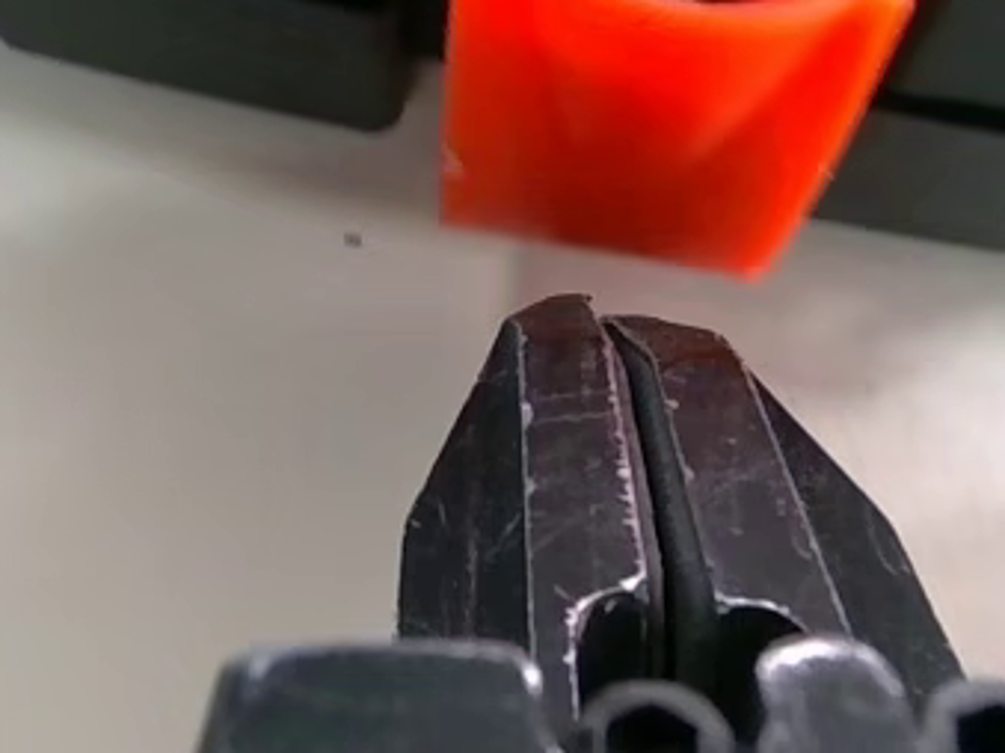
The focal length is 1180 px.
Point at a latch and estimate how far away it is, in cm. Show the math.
Position in the image: (665, 78)
Endpoints: (451, 8), (873, 90)
Apparent size = √((873 - 451)² + (90 - 8)²) = 430 px
True size ≈ 2.9 cm
Distance = focal length · true size / apparent size = 1180 · 2.9 / 430 = 8.0 cm
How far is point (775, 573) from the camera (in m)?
0.06
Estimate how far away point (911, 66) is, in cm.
8.9
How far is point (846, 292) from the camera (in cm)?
11.9
